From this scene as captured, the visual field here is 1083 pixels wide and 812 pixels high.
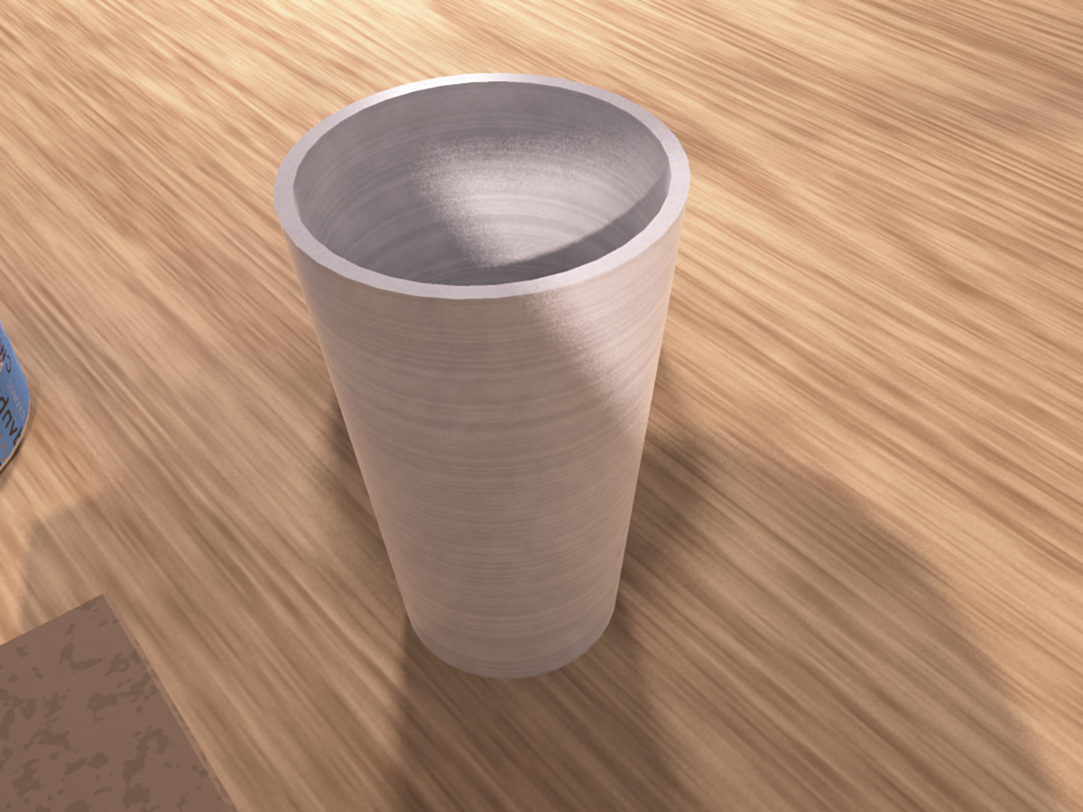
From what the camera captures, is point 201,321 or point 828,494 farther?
point 201,321

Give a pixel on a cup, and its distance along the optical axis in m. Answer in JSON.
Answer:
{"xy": [493, 373], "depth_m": 0.178}

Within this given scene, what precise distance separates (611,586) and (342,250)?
0.286 feet

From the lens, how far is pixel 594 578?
0.231 meters

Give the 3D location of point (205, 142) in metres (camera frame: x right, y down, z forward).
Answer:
(-0.115, -0.090, 0.408)

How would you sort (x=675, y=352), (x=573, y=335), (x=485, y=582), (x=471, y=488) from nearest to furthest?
(x=573, y=335) → (x=471, y=488) → (x=485, y=582) → (x=675, y=352)

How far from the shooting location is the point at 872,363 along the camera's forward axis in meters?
0.316

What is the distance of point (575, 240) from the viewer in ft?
0.745

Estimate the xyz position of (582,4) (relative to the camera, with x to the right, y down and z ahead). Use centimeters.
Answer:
(1.7, -16.2, 48.0)

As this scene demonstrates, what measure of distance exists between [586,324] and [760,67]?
0.294 m

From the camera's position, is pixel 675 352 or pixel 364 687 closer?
pixel 364 687

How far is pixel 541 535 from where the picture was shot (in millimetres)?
210

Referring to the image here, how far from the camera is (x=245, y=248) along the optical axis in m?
0.361

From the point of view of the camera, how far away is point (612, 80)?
0.433 meters

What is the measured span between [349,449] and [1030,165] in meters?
0.240

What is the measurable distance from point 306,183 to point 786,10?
0.329 metres

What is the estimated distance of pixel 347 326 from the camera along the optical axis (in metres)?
0.180

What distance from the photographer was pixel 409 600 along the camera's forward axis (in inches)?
9.53
